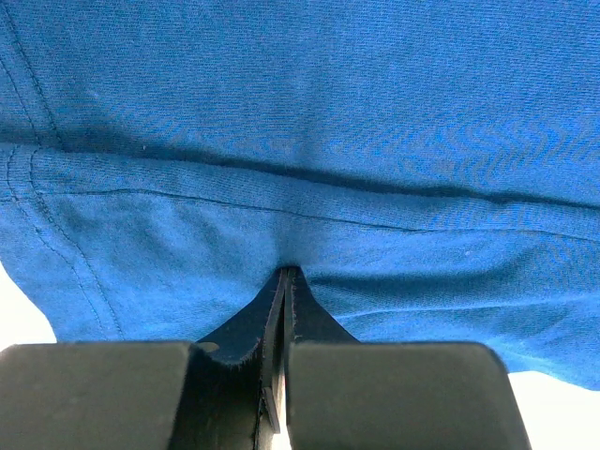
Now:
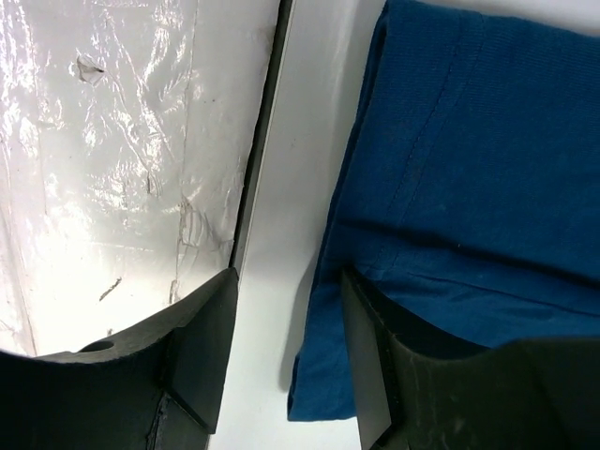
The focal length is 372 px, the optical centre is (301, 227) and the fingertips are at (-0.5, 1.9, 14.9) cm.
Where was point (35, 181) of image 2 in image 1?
out of view
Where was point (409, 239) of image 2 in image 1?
[59, 144]
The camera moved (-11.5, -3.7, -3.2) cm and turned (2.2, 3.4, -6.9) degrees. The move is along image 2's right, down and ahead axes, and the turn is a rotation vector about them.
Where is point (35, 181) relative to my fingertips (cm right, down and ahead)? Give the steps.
In image 1: out of view, so can't triangulate
Depth by eye: about 13.3 cm
Right of the camera: about -9.7 cm
Down from the camera: about -1.7 cm
From the fingertips = (right, down, depth) - fingertips = (-9.7, -1.7, 13.3) - (-0.5, 1.9, 14.9) = (-9.2, -3.6, -1.6) cm
Would the fingertips close on that exact spot? no
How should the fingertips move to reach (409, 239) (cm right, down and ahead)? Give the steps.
In image 1: (59, 144)
Lens distortion: small
Without the rotation = (59, 144) rotated by (-2.2, -3.4, 6.9) degrees = (40, 125)
Parallax in x = 40 - 409 = -369 px
Pixels from centre = 40 - 301 = -261 px
Depth = (focal length * move right - pixels from centre * move ahead) / parallax = (372 * (-11.5) - (-261) * (-3.2)) / (-369) = (-4278 - 835.2) / (-369) = -5113.2 / (-369) = 13.9 cm
Right of the camera = (x - centre x) * depth / focal length = (409 - 301) * 13.9 / 372 = 4.0 cm
Down from the camera = (y - centre y) * depth / focal length = (239 - 227) * 13.9 / 372 = 0.4 cm
From the fingertips = (right, down, depth) - fingertips = (4.0, 0.4, 13.9) - (-0.5, 1.9, 14.9) = (4.5, -1.5, -1.0) cm
Would the fingertips close on that exact spot? maybe
